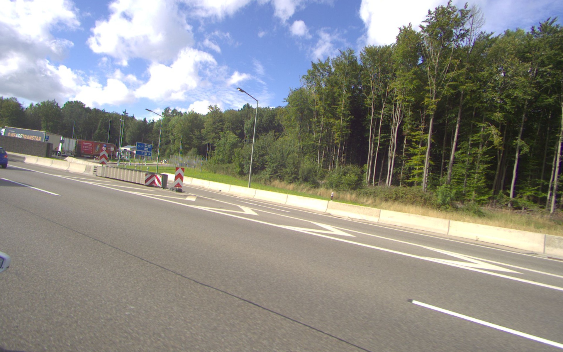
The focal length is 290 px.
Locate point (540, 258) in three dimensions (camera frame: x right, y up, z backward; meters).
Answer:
(9.63, -2.68, -10.81)

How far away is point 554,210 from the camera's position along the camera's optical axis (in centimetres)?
4208

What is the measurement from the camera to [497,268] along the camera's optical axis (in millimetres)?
7679

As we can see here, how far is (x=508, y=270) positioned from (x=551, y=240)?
6865 millimetres

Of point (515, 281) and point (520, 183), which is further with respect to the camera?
point (520, 183)

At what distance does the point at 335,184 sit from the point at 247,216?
25747 mm

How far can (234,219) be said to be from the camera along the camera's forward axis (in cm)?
1012

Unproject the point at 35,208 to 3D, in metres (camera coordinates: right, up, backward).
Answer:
(-6.45, -0.62, -7.55)

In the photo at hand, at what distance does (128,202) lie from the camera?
11152 mm

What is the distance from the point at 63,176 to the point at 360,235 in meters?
20.0

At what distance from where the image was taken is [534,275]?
7361mm

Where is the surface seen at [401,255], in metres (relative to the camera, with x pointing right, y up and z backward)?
(3.17, -1.83, -7.75)

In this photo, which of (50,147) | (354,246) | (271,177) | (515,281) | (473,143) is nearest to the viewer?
(515,281)

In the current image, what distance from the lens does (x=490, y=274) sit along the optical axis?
679 cm

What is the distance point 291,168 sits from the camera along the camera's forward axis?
40.5m

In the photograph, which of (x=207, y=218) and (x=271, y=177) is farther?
(x=271, y=177)

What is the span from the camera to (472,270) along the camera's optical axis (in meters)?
6.96

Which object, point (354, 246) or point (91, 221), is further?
point (354, 246)

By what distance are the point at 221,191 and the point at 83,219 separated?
1934 cm

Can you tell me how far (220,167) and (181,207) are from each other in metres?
38.9

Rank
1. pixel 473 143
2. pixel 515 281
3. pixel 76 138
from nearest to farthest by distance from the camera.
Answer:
pixel 515 281, pixel 473 143, pixel 76 138

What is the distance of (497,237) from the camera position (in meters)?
13.1

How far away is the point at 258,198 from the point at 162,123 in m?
23.4
